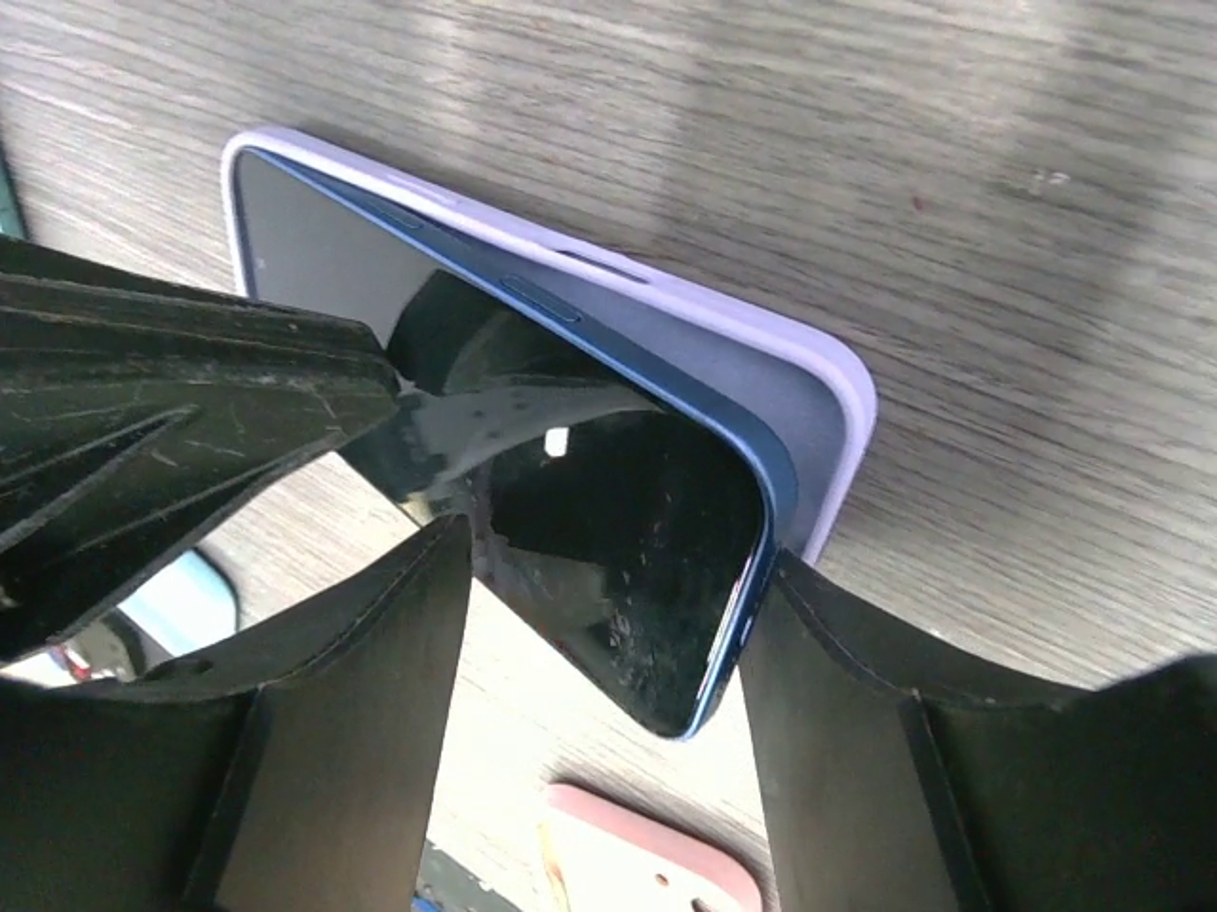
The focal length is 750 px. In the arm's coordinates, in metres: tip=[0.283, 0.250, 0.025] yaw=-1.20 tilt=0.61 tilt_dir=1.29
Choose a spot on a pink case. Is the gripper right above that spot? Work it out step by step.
Pink case: at (784, 369)
Where the gripper would land: (597, 544)
Gap right in the image: about 0.032 m
Gap up in the image: about 0.043 m
Image right, in the arm's axes = (cos(yaw), sin(yaw)) = (cos(-1.20), sin(-1.20)) = (0.362, -0.932)
Image up, in the arm's axes = (-sin(yaw), cos(yaw)) = (0.932, 0.362)
Move = gap right * image right + gap up * image up = 0.032 * (0.362, -0.932) + 0.043 * (0.932, 0.362) = (0.052, -0.014) m
Target = tip + move = (0.283, 0.250) + (0.052, -0.014) = (0.335, 0.236) m
Distance to move = sqrt(0.052^2 + (-0.014)^2) = 0.054 m
Lined up (within 0.02 m)? 0.054 >= 0.02, so no
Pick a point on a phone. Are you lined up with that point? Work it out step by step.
Phone: at (615, 485)
Where the gripper would land: (597, 544)
Gap right in the image: about 0.010 m
Gap up in the image: about 0.023 m
Image right, in the arm's axes = (cos(yaw), sin(yaw)) = (cos(-1.20), sin(-1.20)) = (0.362, -0.932)
Image up, in the arm's axes = (-sin(yaw), cos(yaw)) = (0.932, 0.362)
Move = gap right * image right + gap up * image up = 0.010 * (0.362, -0.932) + 0.023 * (0.932, 0.362) = (0.025, -0.001) m
Target = tip + move = (0.283, 0.250) + (0.025, -0.001) = (0.308, 0.249) m
Distance to move = sqrt(0.025^2 + (-0.001)^2) = 0.025 m
Lined up (within 0.02 m)? 0.025 >= 0.02, so no
